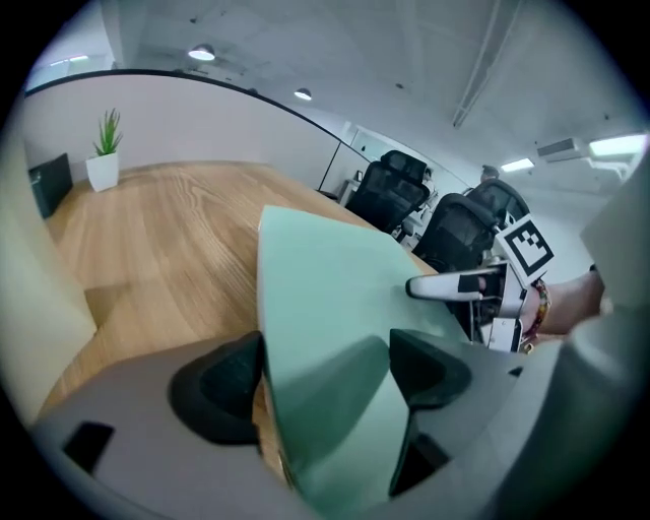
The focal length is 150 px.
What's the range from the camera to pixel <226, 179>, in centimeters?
31.5 cm
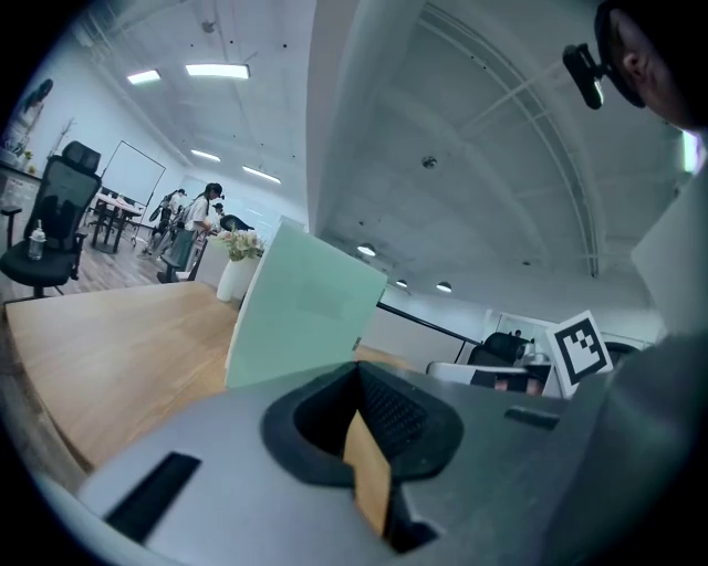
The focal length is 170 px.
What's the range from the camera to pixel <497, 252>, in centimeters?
358.4 cm
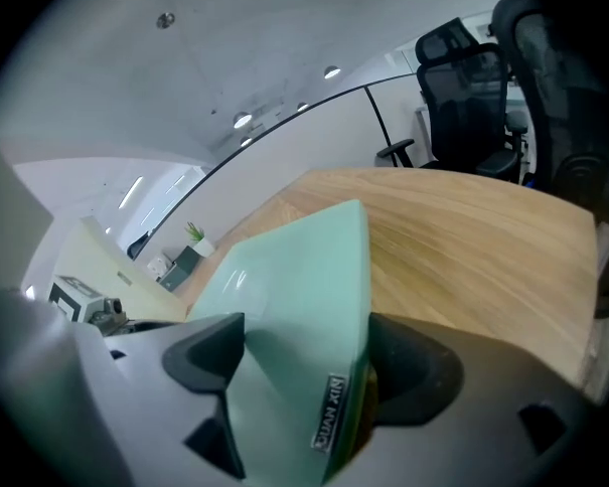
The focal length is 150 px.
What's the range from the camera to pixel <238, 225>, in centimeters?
61.6 cm
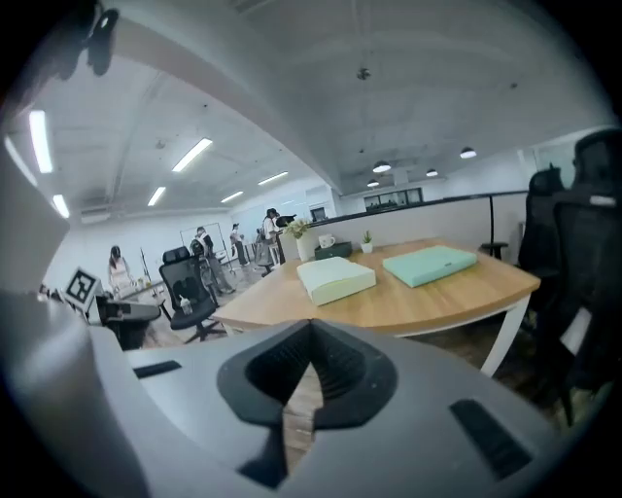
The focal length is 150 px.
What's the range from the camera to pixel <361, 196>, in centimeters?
560.3 cm
